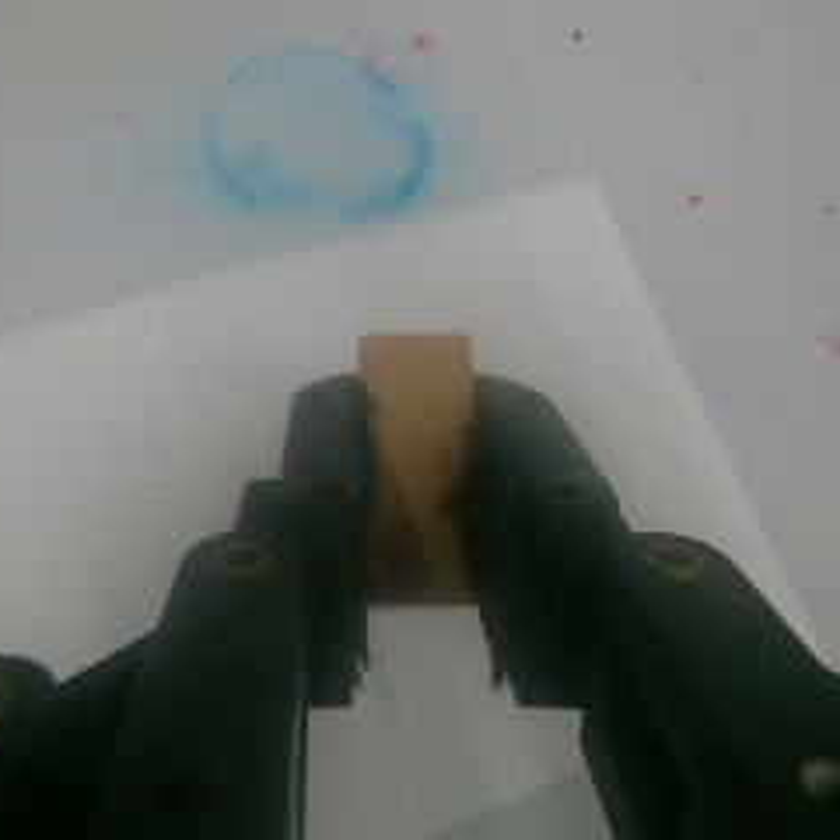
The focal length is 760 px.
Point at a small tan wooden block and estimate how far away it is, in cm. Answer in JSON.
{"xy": [411, 365], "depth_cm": 10.4}
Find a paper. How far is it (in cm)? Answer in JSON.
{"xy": [61, 442], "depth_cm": 13.8}
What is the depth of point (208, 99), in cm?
16.4
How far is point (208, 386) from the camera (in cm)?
14.4
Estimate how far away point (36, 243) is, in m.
0.149
